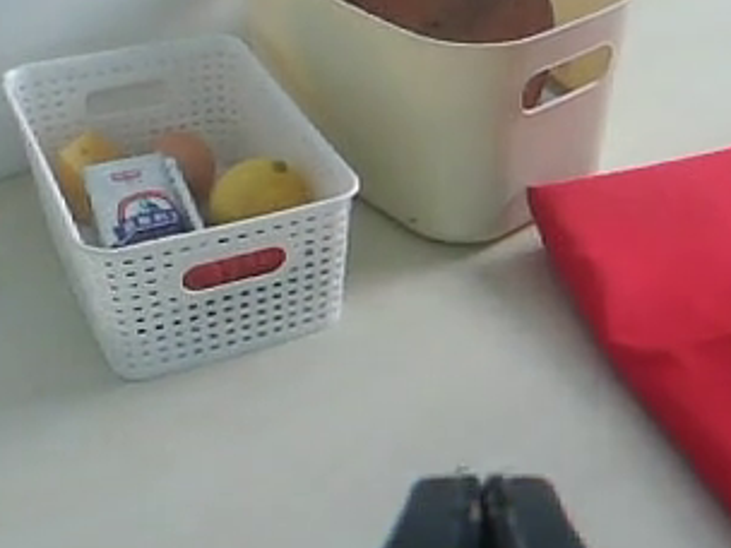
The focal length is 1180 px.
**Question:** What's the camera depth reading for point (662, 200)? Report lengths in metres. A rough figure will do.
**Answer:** 0.74 m.

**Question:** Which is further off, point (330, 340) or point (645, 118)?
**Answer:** Point (645, 118).

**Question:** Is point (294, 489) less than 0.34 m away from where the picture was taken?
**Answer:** No.

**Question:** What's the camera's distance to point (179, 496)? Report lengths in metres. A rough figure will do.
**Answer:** 0.57 m.

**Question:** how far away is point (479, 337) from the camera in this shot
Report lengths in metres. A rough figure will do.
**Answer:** 0.66 m.

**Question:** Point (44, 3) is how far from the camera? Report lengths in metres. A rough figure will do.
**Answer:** 0.75 m.

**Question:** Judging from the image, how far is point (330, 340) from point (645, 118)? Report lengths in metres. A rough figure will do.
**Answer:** 0.34 m.

